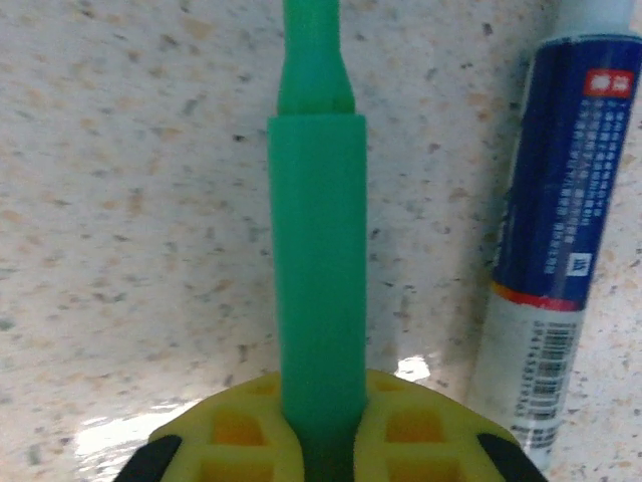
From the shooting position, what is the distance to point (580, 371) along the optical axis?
104 millimetres

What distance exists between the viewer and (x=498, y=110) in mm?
86

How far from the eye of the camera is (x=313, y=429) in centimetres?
6.5

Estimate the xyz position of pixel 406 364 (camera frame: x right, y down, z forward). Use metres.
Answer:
(0.021, 0.030, 0.100)

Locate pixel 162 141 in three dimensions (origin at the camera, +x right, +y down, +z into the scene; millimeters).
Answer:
(-34, -22, 83)

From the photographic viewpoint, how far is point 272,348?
0.316ft

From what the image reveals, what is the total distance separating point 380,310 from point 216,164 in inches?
2.02

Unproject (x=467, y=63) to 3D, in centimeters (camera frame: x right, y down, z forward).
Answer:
(3.1, -3.9, 8.4)

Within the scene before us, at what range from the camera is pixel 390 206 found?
9.0 centimetres

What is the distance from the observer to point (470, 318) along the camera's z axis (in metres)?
0.098

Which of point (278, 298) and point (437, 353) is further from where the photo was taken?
point (437, 353)

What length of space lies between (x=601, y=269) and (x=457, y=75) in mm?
60

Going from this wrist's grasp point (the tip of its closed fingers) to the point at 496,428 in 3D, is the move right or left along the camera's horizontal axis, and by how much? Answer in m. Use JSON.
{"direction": "right", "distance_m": 0.027}

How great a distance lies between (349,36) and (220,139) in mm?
34

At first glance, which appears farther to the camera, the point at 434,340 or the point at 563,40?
the point at 434,340

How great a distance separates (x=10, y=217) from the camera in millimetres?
85

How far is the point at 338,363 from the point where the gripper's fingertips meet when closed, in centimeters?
3.5

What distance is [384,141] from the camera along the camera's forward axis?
0.086m

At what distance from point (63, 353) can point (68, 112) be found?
56mm

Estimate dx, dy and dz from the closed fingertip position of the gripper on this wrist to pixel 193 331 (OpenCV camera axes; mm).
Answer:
(-32, -14, 1)

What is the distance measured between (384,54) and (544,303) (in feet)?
0.199

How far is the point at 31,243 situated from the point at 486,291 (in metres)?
0.106

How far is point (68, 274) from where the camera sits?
0.089 meters

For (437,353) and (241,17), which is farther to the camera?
(437,353)
